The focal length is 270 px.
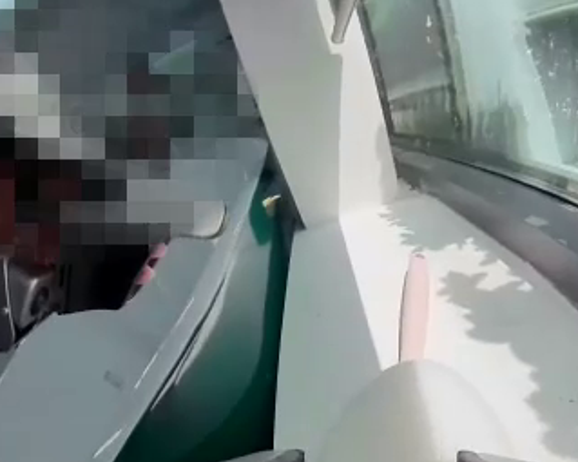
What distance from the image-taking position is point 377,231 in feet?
1.48

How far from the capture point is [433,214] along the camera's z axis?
1.399 ft

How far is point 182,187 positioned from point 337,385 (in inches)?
7.07

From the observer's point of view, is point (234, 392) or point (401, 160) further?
point (401, 160)

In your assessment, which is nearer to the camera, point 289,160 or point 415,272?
point 415,272

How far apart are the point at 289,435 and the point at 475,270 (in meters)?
0.25

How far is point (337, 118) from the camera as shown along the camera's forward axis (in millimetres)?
517

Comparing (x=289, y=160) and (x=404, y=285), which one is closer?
(x=404, y=285)

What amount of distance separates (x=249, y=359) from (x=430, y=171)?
1.514 ft

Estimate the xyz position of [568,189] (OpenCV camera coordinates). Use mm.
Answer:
(322, -78, 232)

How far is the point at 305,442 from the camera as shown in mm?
159

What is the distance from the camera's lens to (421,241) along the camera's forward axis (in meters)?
0.36

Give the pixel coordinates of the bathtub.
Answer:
[124, 379]

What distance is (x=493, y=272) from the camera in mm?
237

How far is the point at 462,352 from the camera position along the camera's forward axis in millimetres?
169

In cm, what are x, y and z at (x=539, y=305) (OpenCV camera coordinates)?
(21.9, 5.3, 17.1)

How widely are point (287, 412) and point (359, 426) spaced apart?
3.21 inches

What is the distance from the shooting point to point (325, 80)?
19.53 inches

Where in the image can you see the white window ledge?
[549, 361]
